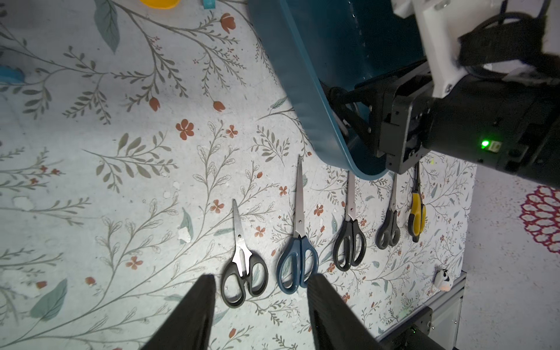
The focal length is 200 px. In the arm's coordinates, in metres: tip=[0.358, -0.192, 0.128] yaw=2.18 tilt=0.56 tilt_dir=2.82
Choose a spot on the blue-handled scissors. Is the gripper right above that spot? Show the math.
Blue-handled scissors: at (298, 246)
Spot straight below the gripper: (213, 210)
Gap right in the picture ≈ 0.100 m
Gap up in the picture ≈ -0.058 m
Picture right, in the arm's axes = (cos(yaw), sin(yaw)) = (cos(2.18), sin(2.18)) = (-0.572, 0.820)
Picture up, in the arm's axes = (-sin(yaw), cos(yaw)) = (-0.820, -0.572)
Move = gap right × picture right + gap up × picture up = 0.100 × (-0.572, 0.820) + (-0.058) × (-0.820, -0.572) = (-0.010, 0.115) m
Target = tip + move = (0.358, -0.192) + (-0.010, 0.115) = (0.348, -0.077) m
Distance to move = √((-0.010)² + 0.115²) = 0.115 m
Lined up (within 0.02 m)? 0.115 ≥ 0.02, so no
